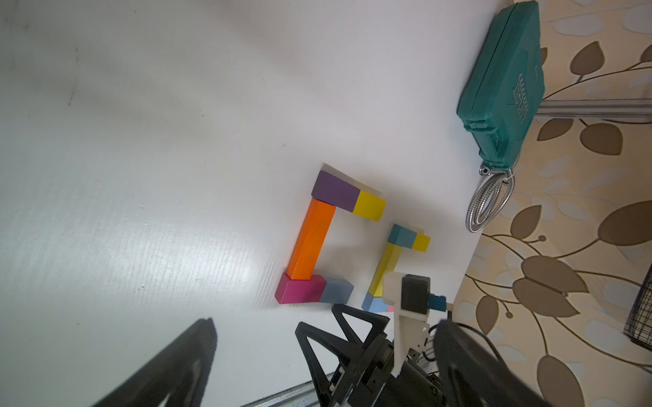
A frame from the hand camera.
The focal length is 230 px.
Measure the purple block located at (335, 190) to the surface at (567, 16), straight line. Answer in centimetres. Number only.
59.2
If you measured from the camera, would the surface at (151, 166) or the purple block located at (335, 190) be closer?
surface at (151, 166)
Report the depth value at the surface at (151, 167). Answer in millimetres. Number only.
163
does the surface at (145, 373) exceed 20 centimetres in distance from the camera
no
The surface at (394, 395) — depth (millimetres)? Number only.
228
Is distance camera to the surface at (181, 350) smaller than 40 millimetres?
no
